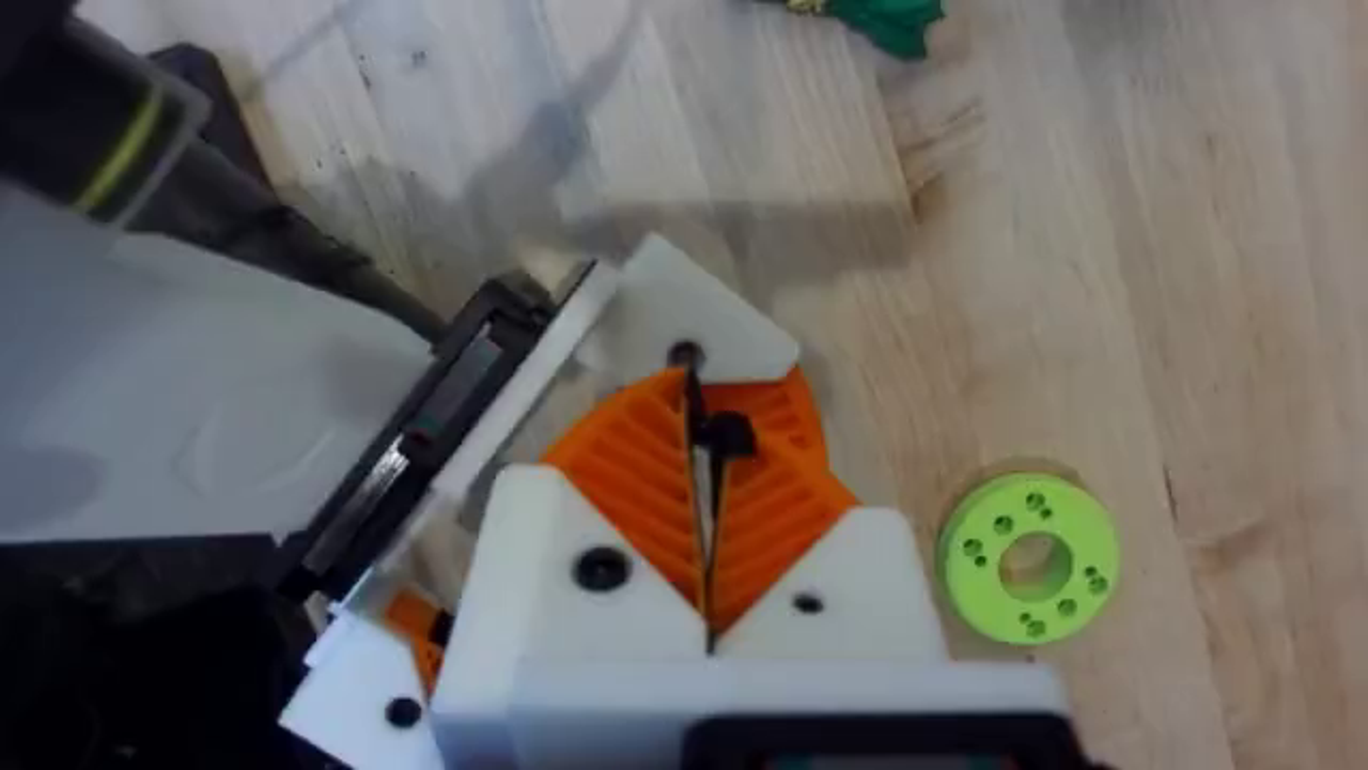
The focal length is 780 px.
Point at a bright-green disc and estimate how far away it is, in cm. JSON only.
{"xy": [1029, 606], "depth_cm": 39.5}
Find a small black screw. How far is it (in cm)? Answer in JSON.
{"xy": [601, 565], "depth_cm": 13.9}
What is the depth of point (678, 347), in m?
0.21
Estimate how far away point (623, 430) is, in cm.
17.5
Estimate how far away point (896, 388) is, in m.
0.39
